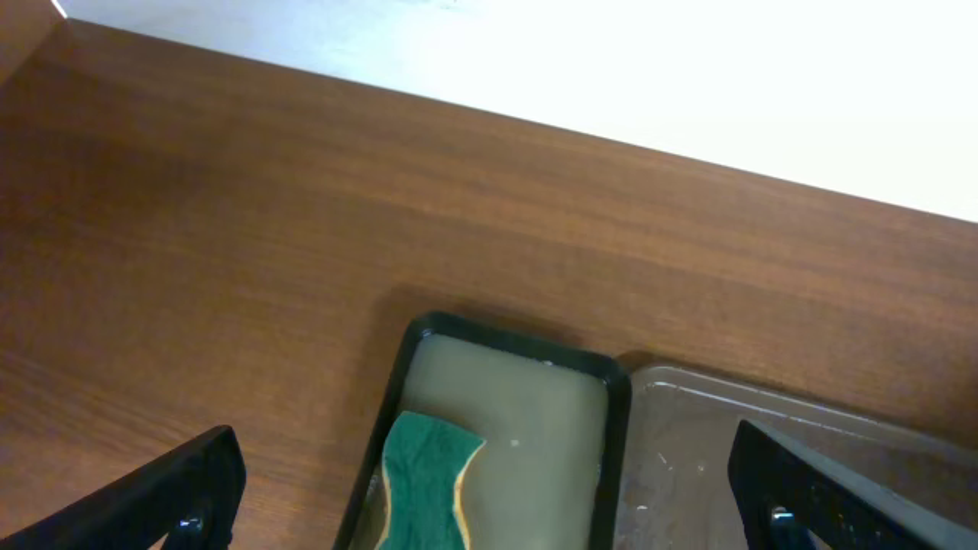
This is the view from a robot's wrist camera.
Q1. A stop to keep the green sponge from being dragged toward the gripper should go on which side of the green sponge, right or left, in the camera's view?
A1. right

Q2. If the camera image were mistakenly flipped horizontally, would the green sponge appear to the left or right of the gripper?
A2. right

